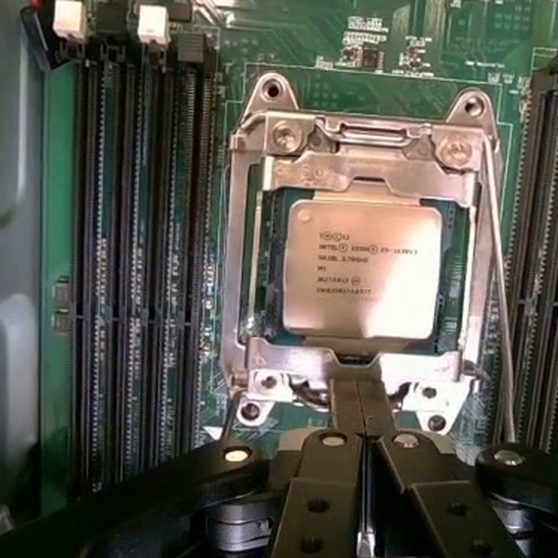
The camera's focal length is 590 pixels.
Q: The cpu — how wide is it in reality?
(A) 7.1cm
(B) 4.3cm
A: B
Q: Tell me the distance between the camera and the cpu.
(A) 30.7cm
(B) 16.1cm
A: B
